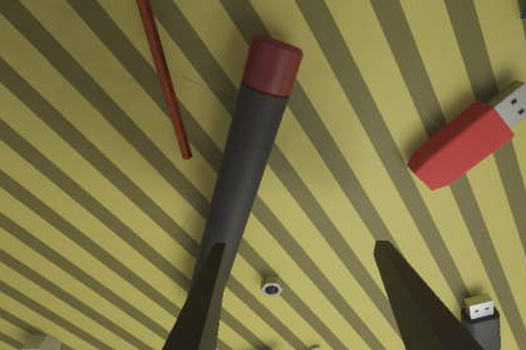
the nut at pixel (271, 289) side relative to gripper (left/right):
left
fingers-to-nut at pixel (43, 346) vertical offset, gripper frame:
down: 87 millimeters
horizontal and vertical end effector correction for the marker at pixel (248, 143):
left: 18 millimeters and up: 38 millimeters
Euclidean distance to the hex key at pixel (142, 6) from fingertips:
93 millimeters
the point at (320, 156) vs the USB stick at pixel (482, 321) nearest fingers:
the point at (320, 156)
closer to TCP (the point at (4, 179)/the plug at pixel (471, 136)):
the plug at pixel (471, 136)
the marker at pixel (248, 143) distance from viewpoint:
92 millimeters
